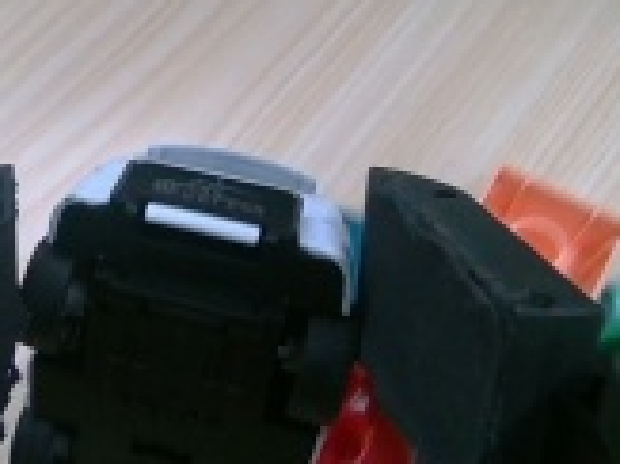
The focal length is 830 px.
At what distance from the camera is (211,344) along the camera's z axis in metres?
0.10

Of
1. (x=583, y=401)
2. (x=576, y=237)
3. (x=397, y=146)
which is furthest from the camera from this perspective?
(x=397, y=146)

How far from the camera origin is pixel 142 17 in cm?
25.9

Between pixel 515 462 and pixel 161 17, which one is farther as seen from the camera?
pixel 161 17

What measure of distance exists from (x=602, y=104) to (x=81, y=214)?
200 mm

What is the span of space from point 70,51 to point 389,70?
98mm

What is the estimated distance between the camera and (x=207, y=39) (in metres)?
0.26

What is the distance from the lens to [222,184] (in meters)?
0.10

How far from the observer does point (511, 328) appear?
7.8 centimetres

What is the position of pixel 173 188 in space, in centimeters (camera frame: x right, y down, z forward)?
(-1.6, -0.5, 9.5)

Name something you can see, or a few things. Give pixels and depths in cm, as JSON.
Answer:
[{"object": "small toy car", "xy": [173, 378], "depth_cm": 9.7}, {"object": "red brick", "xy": [351, 450], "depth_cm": 18.1}]

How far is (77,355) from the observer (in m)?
0.10

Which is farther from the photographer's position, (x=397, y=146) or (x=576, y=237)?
(x=397, y=146)

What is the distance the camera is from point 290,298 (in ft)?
0.32

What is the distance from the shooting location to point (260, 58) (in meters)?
0.26

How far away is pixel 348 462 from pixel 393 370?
8.8 cm

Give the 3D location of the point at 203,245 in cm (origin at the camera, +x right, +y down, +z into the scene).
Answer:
(-1.2, 0.2, 9.3)
